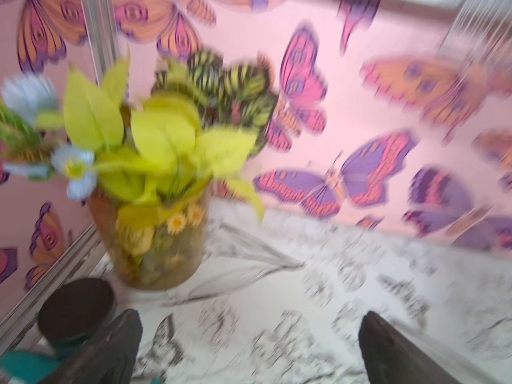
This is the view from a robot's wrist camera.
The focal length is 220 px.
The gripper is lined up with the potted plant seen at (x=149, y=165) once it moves 97 mm left and 16 mm up.
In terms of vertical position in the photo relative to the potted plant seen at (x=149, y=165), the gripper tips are further down.
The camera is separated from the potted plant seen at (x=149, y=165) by 212 mm.
